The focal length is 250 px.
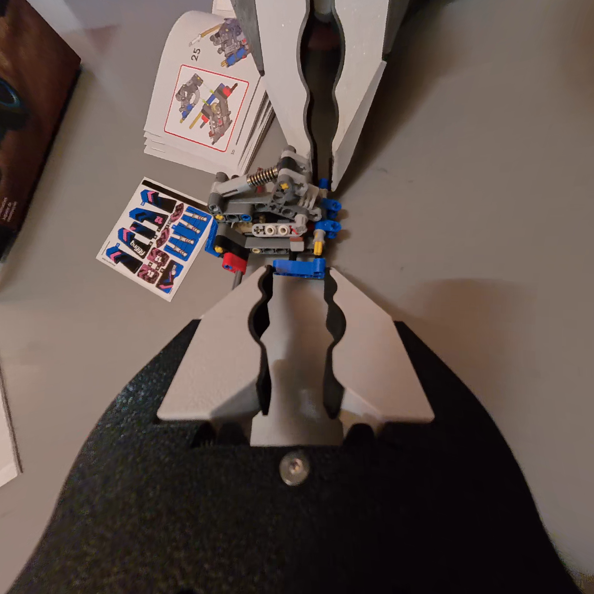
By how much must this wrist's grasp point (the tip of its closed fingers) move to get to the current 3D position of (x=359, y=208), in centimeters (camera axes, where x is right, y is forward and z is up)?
(4.2, 1.5, 4.5)

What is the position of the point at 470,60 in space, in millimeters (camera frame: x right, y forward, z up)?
(119, 171, 162)

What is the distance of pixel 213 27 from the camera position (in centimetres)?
19.7

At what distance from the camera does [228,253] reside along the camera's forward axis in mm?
147

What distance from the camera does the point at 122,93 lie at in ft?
0.785

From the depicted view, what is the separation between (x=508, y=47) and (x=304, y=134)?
15.8 cm

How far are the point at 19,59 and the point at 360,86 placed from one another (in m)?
0.298

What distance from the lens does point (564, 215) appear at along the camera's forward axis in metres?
0.140

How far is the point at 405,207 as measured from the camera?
0.161 meters

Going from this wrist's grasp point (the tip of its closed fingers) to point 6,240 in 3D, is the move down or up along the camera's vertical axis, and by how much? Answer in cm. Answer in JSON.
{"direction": "up", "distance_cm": 3.7}

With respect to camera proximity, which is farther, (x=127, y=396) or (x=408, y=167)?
(x=408, y=167)

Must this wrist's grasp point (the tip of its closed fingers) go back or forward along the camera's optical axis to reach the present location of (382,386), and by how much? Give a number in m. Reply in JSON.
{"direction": "back", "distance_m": 0.082}

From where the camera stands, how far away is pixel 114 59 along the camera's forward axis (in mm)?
252

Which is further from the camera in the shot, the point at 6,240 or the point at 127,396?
the point at 6,240

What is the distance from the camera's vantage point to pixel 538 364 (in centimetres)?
12.9

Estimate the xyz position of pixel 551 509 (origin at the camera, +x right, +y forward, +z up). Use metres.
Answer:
(0.119, 0.117, -0.100)

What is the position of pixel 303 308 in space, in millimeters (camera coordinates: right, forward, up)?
(4, 162, -8)

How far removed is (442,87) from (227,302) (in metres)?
0.206

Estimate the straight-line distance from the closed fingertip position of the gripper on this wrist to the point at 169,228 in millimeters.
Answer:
117

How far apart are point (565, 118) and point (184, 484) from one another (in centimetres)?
25.4

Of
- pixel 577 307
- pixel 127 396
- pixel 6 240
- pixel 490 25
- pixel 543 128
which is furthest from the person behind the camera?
pixel 6 240

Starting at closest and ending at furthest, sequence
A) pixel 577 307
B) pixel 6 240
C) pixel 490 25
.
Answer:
pixel 577 307, pixel 490 25, pixel 6 240

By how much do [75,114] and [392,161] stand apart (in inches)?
12.16

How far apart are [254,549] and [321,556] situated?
11 millimetres

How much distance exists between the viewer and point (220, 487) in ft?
0.155

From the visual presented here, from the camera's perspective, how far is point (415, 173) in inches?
6.44
